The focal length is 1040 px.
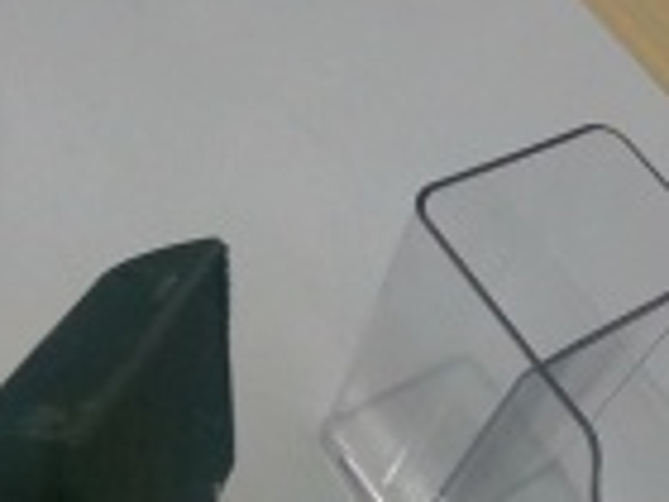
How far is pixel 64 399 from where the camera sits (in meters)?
0.071

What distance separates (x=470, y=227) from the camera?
226 mm

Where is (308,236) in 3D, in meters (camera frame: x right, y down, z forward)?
(-0.007, -0.005, 0.330)

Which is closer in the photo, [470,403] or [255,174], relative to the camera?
[470,403]

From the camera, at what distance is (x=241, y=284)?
313 millimetres

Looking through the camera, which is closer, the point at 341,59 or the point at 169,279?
the point at 169,279

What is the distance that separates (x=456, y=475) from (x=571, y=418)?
0.161 feet

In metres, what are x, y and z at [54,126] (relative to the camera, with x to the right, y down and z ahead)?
(-0.086, -0.039, 0.335)

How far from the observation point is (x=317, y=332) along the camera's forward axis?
1.013ft

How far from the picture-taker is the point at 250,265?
1.043ft

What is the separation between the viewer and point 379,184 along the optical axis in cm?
35.0

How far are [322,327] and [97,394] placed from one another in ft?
0.784

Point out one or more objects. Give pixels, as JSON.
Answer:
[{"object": "clear plastic box", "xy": [628, 499]}]

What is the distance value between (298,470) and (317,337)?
43 mm

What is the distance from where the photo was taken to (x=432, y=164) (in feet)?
1.184

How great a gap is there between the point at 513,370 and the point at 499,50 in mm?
237

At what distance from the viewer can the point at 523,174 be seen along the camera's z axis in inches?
8.97

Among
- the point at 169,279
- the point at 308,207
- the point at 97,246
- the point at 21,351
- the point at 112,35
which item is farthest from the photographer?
the point at 112,35
